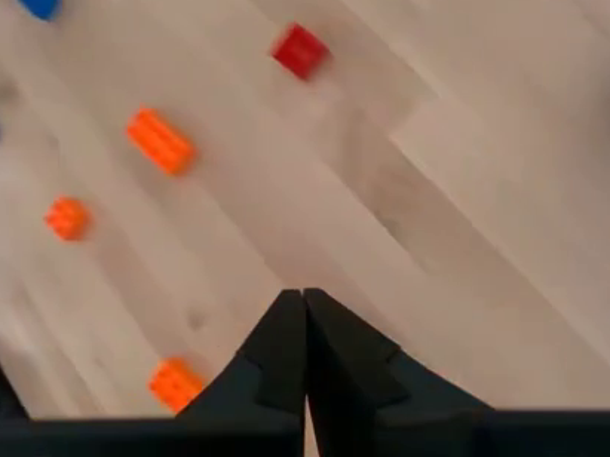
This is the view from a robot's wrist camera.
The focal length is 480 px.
[request] Which object has the greater depth, the surface at (523, 239) or the surface at (2, 310)?
[reply] The surface at (2, 310)
[request] In this picture, how far from the camera is the surface at (107, 92)? (Unit: inches) No need to be exact.
[reply] Around 18 in
[request] How do the surface at (82, 281) and the surface at (365, 199) compare, which is closer to the camera?
[reply] The surface at (365, 199)
[request] Can you tell how far the surface at (524, 232) is from the camera? (Unit: inches) No need to be exact.
[reply] Around 14 in
[request] Give the depth of the surface at (334, 257) relative to the camera. (Unit: inches) No need to be exact.
[reply] Around 15 in
